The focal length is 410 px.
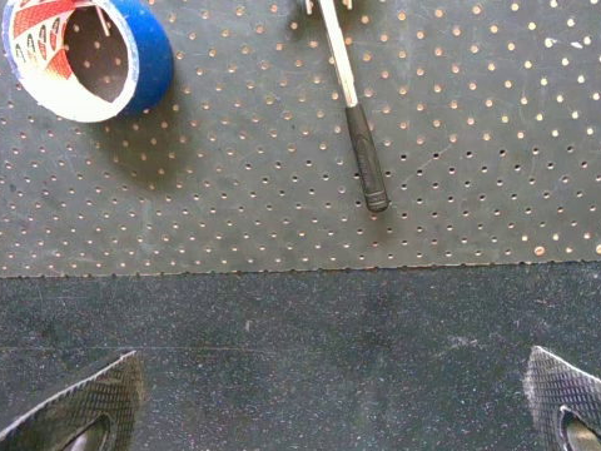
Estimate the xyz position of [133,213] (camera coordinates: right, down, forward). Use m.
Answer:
(-0.143, -0.010, 0.365)

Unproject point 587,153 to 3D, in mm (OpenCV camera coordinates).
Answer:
(201, -51, 268)

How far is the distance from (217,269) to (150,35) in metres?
0.189

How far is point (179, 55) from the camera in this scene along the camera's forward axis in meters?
0.295

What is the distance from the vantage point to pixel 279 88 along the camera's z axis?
289 mm

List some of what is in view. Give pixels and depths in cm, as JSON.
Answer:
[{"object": "hammer", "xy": [352, 114], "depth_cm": 28.4}]

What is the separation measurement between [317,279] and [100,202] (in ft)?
0.655

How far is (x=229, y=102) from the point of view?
0.302 meters

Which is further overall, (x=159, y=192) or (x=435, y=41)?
(x=159, y=192)

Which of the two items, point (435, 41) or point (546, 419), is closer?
point (546, 419)

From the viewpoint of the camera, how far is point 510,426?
0.680 feet

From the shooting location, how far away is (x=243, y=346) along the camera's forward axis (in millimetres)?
292

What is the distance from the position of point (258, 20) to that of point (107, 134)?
155mm

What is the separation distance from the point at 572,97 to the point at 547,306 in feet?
0.469

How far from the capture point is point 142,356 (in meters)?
0.302

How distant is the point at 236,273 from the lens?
365 mm

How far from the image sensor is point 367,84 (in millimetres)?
276

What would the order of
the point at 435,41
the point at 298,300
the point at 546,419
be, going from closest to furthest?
the point at 546,419
the point at 435,41
the point at 298,300
